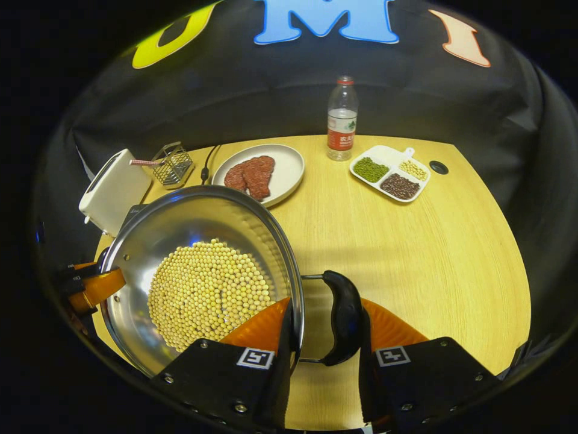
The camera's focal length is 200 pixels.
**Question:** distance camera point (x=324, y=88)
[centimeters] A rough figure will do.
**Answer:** ~38 centimeters

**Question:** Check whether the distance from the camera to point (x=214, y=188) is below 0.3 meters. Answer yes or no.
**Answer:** yes

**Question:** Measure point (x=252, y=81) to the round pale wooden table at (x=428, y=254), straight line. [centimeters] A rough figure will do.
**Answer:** ~58 centimeters

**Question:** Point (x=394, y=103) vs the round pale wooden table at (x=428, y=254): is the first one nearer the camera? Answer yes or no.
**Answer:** no

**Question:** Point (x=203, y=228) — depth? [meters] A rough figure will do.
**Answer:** ~0.23 meters

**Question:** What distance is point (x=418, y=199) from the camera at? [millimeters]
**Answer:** ~325 millimeters

